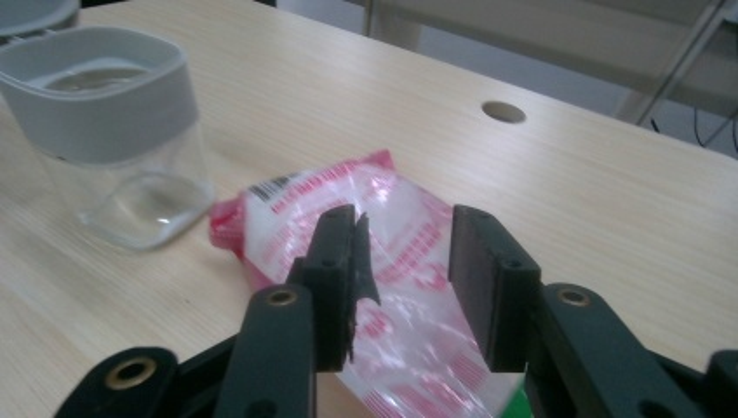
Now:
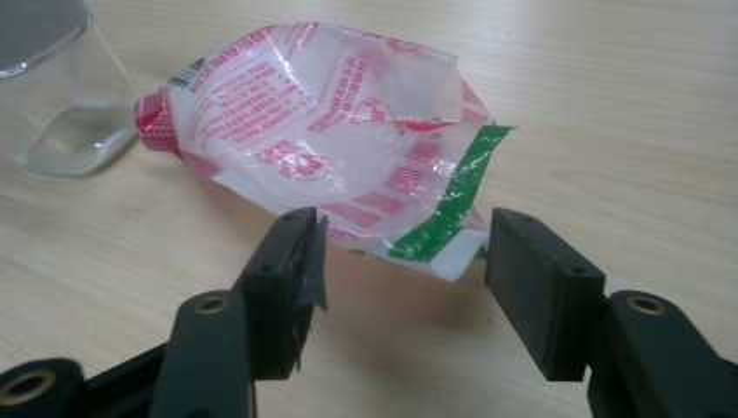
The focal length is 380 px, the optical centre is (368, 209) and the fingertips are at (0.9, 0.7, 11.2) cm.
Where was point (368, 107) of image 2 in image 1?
[433, 270]
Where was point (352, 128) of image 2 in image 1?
[416, 289]
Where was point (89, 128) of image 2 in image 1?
[158, 199]
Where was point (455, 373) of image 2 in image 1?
out of view
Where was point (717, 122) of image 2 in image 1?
out of view
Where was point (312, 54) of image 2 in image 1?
[390, 205]
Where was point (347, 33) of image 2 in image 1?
[427, 200]
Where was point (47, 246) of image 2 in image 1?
[93, 321]
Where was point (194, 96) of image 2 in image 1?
[274, 217]
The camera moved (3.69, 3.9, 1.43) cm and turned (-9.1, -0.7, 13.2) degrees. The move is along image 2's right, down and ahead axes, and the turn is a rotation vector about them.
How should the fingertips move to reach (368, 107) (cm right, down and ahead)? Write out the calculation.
Same point in image 1: (433, 270)
Lens distortion: small
Without the rotation = (433, 270) rotated by (9.1, 0.7, -13.2) degrees = (442, 193)
Shift in y = 193 − 107 = 86 px
Pixels from centre = 193 − 209 = -16 px
Depth = (focal length × move down − pixels from centre × move ahead) / shift = (380 × 3.9 − (-16) × 1.43) / 86 = (1482 − (-22.88)) / 86 = 1504.88 / 86 = 17.5 cm
Right of the camera = (x − centre x) × depth / focal length = (368 − 368) × 17.5 / 380 = 0.0 cm
Down from the camera = (y − centre y) × depth / focal length = (107 − 209) × 17.5 / 380 = -4.7 cm
Offset = (right, down, depth) − fingertips = (0.0, -4.7, 17.5) − (0.9, 0.7, 11.2) = (-0.9, -5.4, 6.3) cm
Would closing now pinch that exact spot? no
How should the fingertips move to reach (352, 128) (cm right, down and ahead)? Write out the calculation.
Same point in image 1: (416, 289)
Lens distortion: small
Without the rotation = (416, 289) rotated by (9.1, 0.7, -13.2) degrees = (430, 215)
Shift in y = 215 − 128 = 87 px
Pixels from centre = 215 − 209 = 6 px
Depth = (focal length × move down − pixels from centre × move ahead) / shift = (380 × 3.9 − 6 × 1.43) / 87 = (1482 − 8.58) / 87 = 1473.42 / 87 = 16.9 cm
Right of the camera = (x − centre x) × depth / focal length = (352 − 368) × 16.9 / 380 = -0.7 cm
Down from the camera = (y − centre y) × depth / focal length = (128 − 209) × 16.9 / 380 = -3.6 cm
Offset = (right, down, depth) − fingertips = (-0.7, -3.6, 16.9) − (0.9, 0.7, 11.2) = (-1.6, -4.3, 5.7) cm
Would closing now pinch that exact spot? no
